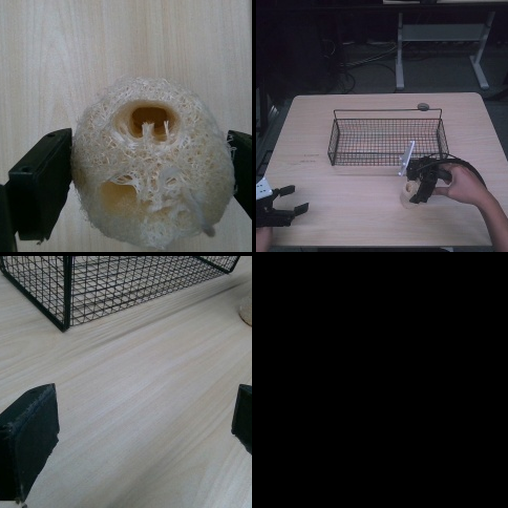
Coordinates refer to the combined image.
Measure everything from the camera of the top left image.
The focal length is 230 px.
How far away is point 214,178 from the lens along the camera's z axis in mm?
79

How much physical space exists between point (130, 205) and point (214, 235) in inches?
4.27

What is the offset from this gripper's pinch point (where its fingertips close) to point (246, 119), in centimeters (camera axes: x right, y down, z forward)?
(7.3, -1.3, 4.2)

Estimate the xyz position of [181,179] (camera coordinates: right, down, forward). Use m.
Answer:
(0.019, 0.018, 0.077)

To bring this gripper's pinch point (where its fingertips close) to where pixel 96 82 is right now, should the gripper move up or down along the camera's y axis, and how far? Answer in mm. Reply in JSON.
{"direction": "up", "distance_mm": 40}

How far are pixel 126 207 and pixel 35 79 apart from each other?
12.5 cm

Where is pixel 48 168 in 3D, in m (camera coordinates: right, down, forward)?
(-0.025, 0.014, 0.073)

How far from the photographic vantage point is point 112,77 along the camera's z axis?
6.35 inches

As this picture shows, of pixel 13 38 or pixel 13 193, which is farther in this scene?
pixel 13 38

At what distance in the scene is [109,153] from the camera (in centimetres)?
8.1

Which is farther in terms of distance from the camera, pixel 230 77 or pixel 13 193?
pixel 230 77

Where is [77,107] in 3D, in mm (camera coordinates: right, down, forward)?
(-35, -13, 163)

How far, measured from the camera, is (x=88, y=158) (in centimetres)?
8.3

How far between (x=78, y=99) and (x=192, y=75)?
0.269ft

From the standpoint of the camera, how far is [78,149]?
86mm

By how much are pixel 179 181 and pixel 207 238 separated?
0.108 metres

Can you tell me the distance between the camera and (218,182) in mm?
79

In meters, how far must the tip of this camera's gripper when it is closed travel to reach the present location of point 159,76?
0.065

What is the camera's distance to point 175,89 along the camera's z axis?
3.24 inches

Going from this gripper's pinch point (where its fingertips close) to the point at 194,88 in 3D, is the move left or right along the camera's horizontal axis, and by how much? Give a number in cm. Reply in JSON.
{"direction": "right", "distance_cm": 3.9}

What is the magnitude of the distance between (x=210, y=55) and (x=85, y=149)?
118 mm

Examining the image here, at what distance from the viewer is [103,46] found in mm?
162

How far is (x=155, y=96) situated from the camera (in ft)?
0.269

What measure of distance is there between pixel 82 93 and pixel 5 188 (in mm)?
105
